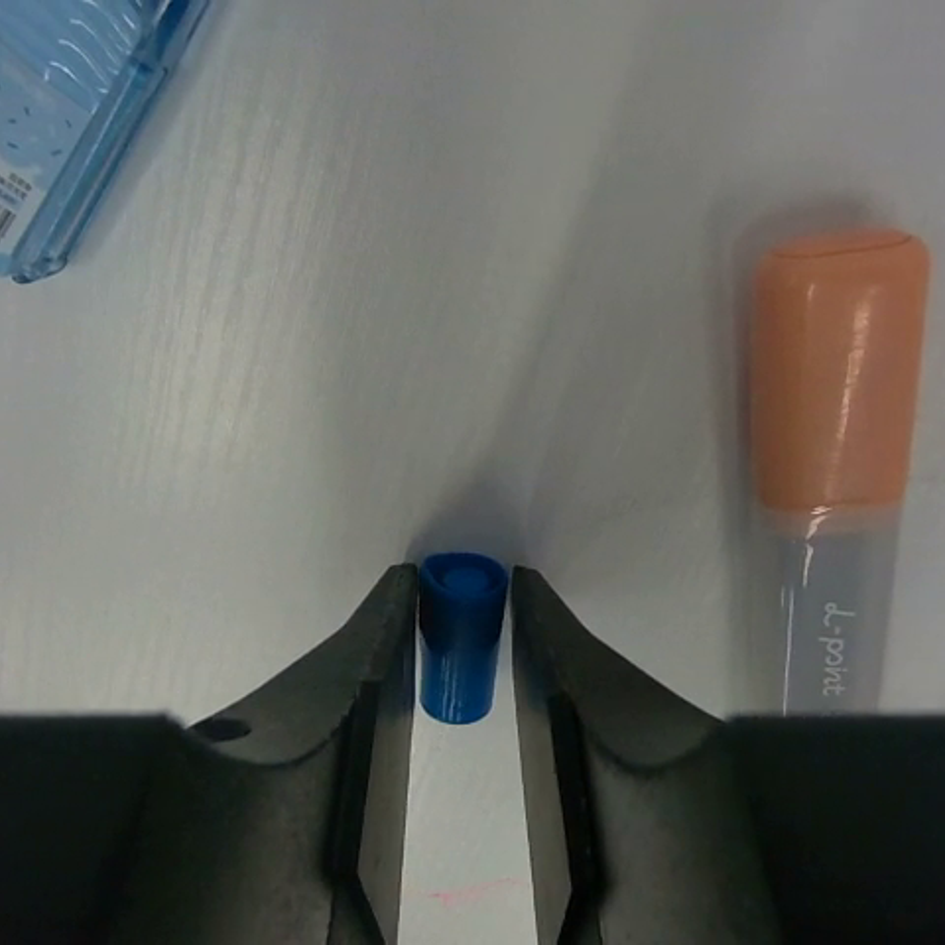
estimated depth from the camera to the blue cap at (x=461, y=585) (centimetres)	13.8
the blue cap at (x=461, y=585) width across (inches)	0.6
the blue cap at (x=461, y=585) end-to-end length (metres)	0.033
